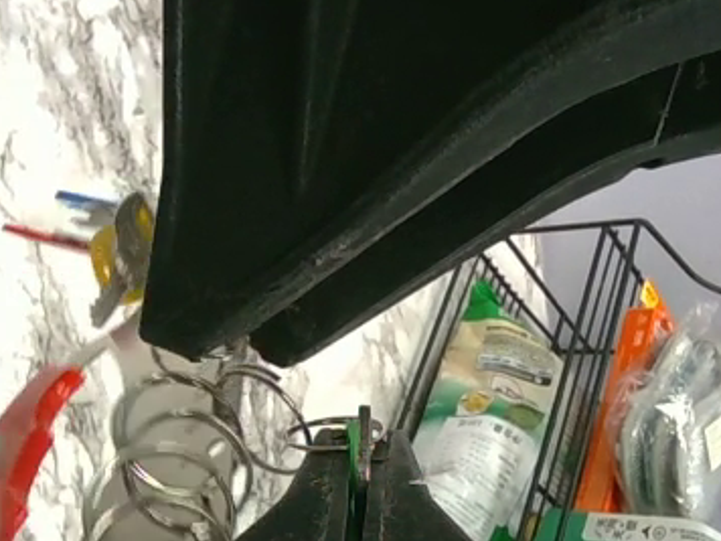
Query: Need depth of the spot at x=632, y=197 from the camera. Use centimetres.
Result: 73.6
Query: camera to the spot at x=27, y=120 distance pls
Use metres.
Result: 0.431
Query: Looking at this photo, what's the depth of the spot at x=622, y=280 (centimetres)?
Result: 60.4
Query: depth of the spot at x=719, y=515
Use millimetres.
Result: 519
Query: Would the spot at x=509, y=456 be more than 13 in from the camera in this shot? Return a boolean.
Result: True
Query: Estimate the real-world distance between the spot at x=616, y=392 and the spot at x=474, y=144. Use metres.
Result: 0.467
